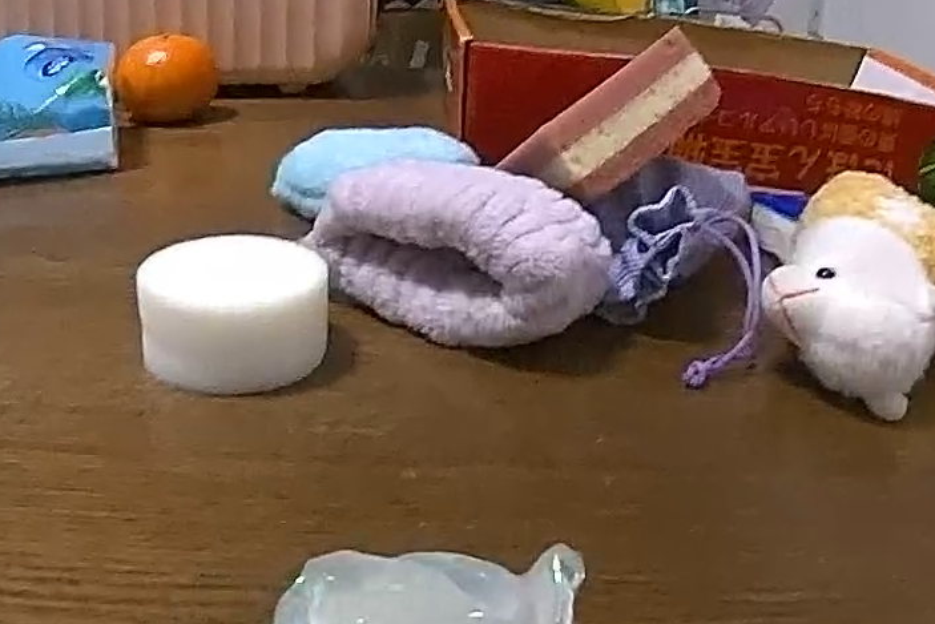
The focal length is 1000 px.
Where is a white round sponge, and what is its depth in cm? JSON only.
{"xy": [232, 312], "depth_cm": 28.4}
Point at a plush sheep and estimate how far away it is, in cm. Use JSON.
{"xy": [894, 298], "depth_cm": 29.0}
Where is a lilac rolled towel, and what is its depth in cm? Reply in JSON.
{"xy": [462, 252], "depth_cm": 30.9}
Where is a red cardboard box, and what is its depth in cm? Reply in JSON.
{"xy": [814, 139], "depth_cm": 47.7}
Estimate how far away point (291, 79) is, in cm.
63.3
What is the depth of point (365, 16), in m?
0.617
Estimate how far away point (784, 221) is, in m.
0.415
